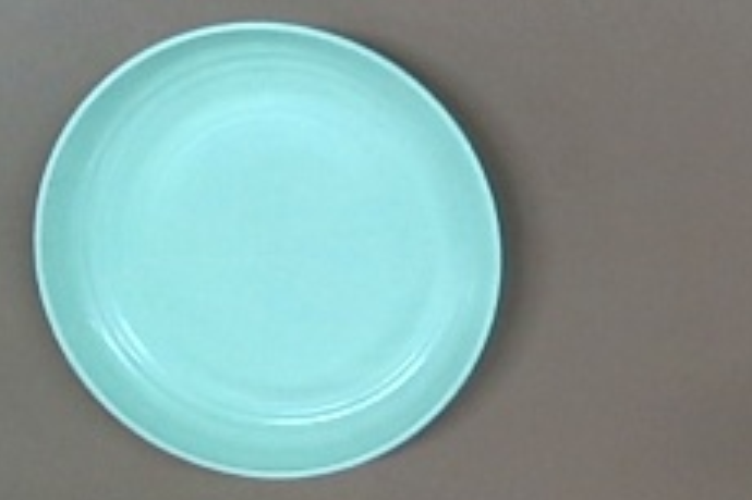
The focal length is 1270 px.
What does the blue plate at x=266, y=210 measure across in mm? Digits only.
197
